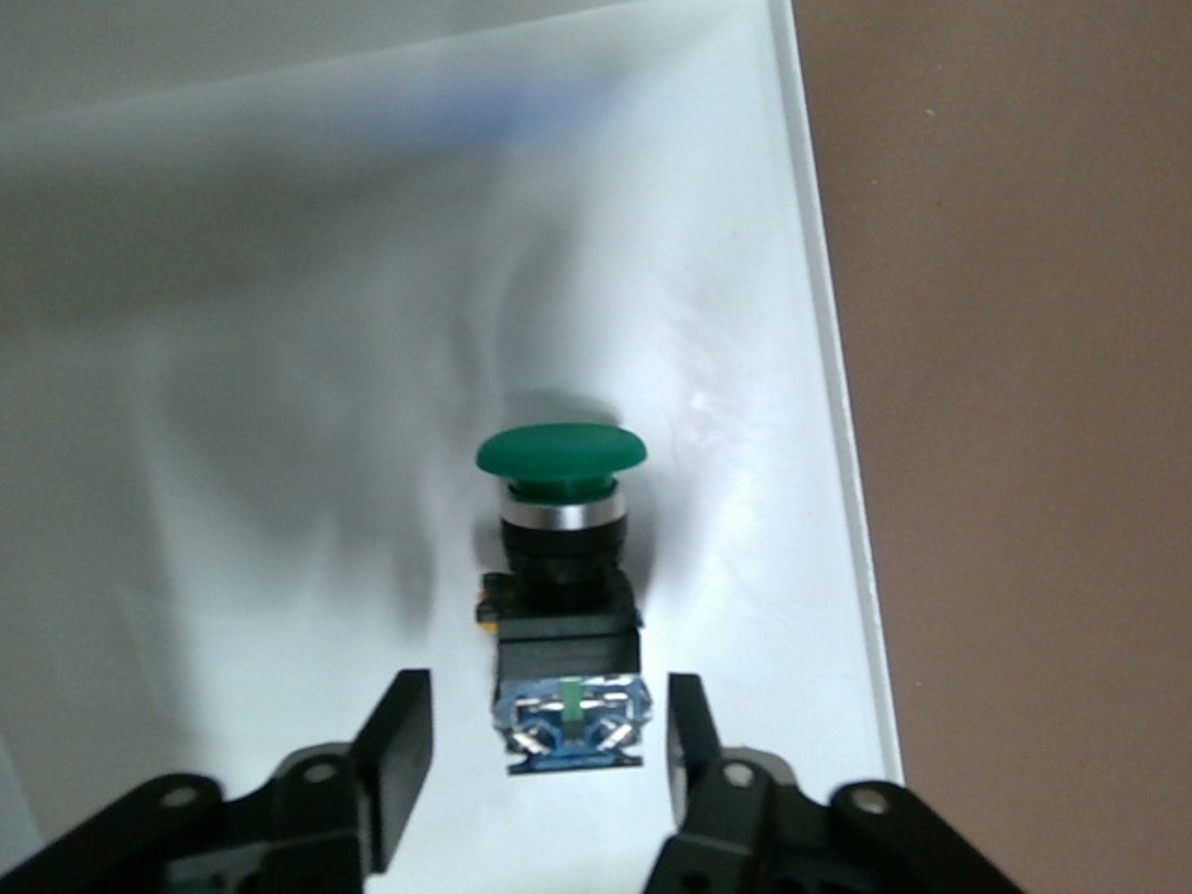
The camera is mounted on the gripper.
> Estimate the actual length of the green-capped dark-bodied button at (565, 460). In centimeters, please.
About 3.6 cm
